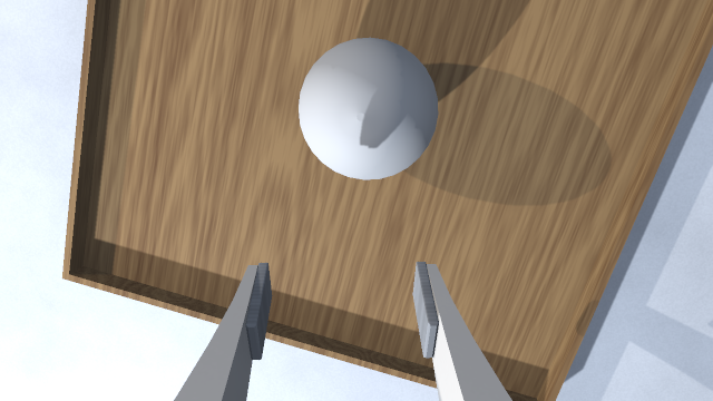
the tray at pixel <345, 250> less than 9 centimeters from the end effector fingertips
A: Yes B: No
A
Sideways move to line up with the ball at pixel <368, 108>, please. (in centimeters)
0.7 centimeters right
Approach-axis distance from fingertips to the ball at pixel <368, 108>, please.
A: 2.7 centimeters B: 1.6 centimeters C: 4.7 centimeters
A
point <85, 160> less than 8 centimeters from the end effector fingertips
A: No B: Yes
A
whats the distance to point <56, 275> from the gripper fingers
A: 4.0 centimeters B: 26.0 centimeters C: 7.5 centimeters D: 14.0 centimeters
D
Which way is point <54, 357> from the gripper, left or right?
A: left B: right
A
